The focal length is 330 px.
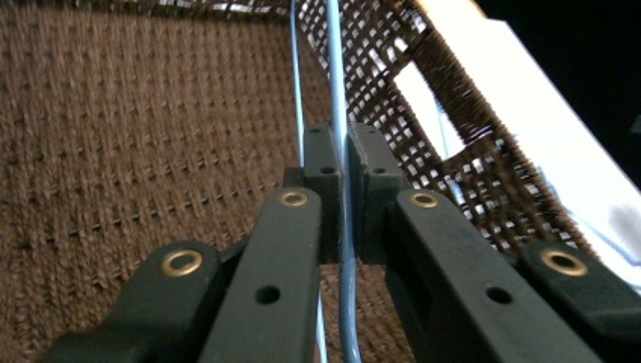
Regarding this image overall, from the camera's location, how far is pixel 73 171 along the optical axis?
0.633 ft

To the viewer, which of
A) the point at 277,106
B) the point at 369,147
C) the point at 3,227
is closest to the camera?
the point at 369,147

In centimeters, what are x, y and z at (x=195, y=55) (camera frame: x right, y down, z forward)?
(-10.5, -10.6, 27.4)

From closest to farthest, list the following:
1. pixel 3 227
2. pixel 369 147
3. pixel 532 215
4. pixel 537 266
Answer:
pixel 537 266 → pixel 369 147 → pixel 3 227 → pixel 532 215

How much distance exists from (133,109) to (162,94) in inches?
0.97

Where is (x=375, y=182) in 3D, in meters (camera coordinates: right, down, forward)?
(0.015, 0.000, 0.087)

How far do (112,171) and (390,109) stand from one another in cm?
20.9

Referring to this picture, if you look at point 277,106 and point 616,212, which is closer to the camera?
point 277,106

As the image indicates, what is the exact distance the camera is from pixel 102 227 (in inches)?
7.32

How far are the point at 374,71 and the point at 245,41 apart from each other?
4.92 inches

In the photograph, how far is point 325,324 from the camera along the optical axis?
216 millimetres

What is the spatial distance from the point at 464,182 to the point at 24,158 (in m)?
0.274

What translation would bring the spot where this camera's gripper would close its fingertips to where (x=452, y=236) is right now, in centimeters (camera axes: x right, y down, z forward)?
(2.3, 1.6, -4.0)

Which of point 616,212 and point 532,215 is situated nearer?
point 532,215

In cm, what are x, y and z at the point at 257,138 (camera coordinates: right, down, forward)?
(-5.0, -3.4, 26.1)

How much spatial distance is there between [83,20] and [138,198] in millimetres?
151

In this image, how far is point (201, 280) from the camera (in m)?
0.058

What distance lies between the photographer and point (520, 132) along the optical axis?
1.577 feet

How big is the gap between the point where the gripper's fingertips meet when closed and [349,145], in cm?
0.9

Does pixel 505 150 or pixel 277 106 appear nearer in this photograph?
pixel 505 150

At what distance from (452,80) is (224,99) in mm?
173

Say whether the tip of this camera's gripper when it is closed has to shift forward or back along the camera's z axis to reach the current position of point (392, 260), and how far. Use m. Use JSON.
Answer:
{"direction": "back", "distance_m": 0.020}

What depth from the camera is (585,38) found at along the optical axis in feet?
2.819

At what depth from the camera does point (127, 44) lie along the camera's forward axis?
250 millimetres

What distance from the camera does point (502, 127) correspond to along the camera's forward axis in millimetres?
205

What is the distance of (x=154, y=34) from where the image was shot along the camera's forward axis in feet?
0.871

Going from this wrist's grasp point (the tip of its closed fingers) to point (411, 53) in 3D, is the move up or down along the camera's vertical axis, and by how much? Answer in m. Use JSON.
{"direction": "up", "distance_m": 0.092}
